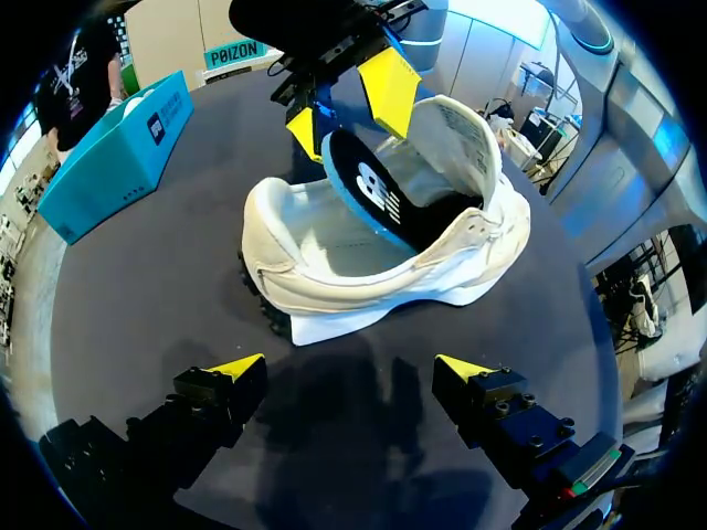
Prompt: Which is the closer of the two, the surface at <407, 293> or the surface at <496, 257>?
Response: the surface at <407, 293>

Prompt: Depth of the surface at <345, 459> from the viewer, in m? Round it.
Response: 0.14 metres

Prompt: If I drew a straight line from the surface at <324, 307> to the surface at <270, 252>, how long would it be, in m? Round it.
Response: 0.04 metres

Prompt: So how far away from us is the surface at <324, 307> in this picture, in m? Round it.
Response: 0.13 metres

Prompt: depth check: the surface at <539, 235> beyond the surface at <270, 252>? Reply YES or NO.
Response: YES

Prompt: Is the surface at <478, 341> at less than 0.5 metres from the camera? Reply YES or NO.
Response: YES

